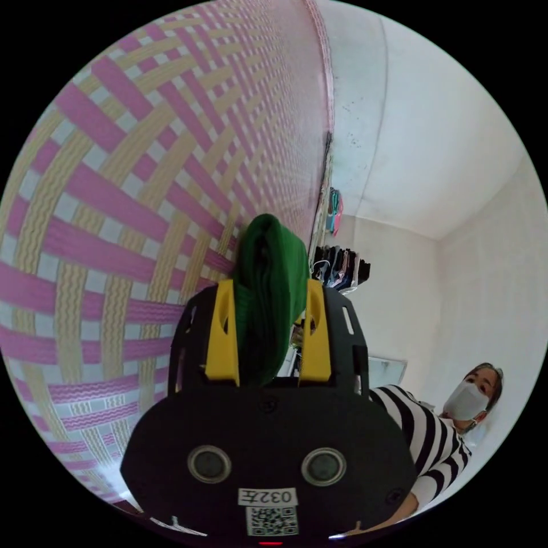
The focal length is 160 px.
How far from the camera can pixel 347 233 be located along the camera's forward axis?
6.583ft

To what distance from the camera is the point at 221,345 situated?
7.2 cm

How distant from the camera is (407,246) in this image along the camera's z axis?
181.0 centimetres

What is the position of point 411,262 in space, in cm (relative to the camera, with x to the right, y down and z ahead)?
(193.0, -25.0, 176.9)

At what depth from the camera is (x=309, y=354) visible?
0.069 metres

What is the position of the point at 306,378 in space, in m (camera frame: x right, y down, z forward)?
(0.014, 0.043, 0.061)

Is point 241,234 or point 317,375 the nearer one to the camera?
point 317,375

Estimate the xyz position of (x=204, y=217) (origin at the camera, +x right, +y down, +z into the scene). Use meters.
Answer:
(-0.047, -0.041, 0.095)

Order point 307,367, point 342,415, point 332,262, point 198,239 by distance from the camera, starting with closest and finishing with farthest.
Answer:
point 342,415, point 307,367, point 198,239, point 332,262

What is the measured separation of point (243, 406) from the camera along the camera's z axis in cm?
4.5

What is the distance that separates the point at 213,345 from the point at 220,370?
0.046 feet

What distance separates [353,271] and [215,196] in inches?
37.35

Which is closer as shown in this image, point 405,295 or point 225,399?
point 225,399

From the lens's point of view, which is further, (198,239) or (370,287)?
(370,287)

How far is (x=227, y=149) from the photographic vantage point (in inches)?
3.63

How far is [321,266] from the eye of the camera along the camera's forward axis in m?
0.919

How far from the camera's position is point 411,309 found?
169.5 centimetres

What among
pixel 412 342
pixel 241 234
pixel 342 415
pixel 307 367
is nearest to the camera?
pixel 342 415

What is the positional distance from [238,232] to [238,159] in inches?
2.60

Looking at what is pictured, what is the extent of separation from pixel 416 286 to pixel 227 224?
257.2 centimetres

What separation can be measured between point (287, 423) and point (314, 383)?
0.079ft

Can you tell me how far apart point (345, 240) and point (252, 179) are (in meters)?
2.140

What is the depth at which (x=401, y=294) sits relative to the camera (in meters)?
1.755
